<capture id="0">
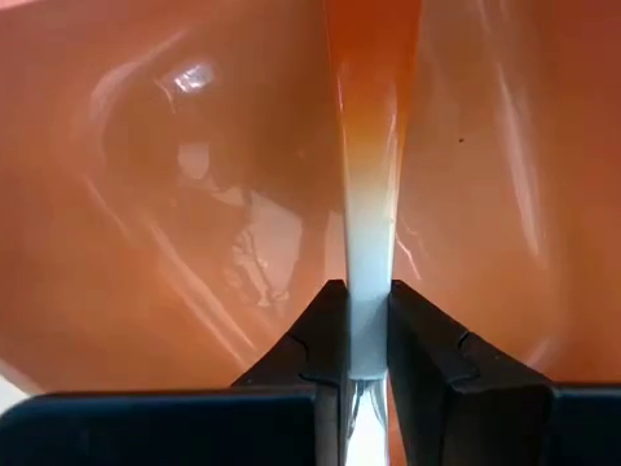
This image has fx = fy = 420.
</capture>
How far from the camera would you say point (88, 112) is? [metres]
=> 0.104
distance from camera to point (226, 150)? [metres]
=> 0.114
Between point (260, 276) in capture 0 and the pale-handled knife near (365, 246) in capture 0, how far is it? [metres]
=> 0.055
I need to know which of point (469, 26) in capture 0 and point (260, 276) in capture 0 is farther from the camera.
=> point (260, 276) in capture 0
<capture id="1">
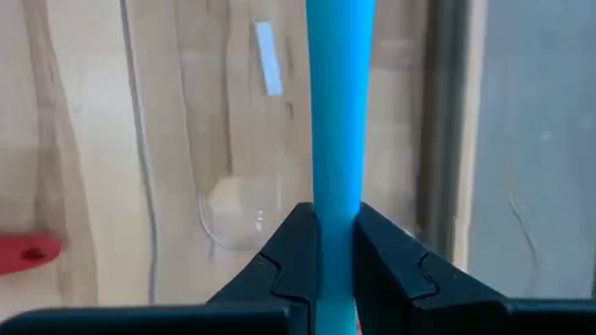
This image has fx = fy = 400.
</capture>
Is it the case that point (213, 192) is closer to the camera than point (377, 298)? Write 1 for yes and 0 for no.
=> 0
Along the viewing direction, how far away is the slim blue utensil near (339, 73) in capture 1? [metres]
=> 0.083
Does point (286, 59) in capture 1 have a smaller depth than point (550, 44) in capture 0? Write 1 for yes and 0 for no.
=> 0
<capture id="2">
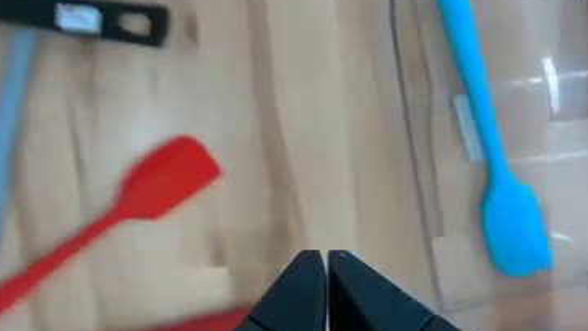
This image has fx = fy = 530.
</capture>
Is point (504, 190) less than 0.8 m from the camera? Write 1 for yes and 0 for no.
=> 1
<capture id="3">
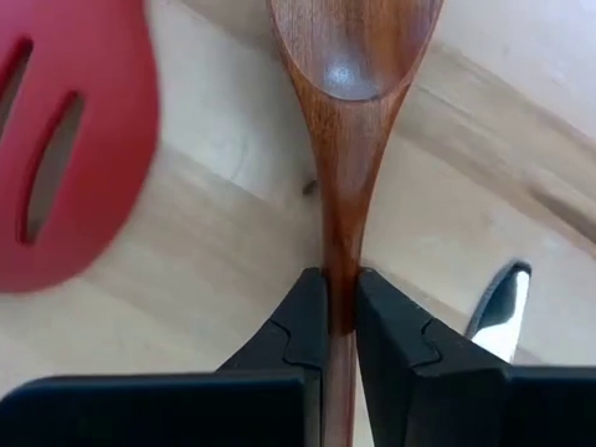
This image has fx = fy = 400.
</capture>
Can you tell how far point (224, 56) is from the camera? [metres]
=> 0.099
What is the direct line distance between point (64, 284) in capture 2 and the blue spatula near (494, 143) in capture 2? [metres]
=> 0.295
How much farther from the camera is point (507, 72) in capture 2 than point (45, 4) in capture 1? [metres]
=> 0.132
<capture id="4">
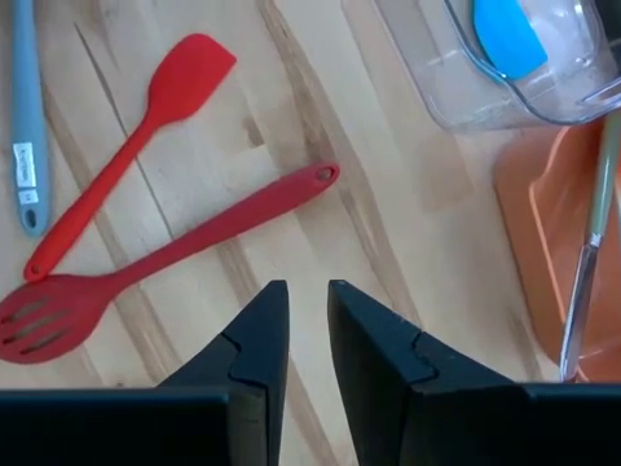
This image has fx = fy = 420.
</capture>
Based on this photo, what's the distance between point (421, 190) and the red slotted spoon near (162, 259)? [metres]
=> 0.194
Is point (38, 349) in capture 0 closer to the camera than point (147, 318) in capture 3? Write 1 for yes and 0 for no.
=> 0
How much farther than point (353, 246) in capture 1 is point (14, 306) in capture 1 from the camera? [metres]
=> 0.150
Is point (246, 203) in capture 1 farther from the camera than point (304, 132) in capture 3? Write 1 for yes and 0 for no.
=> 1
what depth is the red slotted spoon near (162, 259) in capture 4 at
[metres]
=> 0.287
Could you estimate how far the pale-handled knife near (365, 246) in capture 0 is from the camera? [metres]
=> 0.089
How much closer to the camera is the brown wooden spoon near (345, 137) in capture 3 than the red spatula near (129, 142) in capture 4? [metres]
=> 0.188
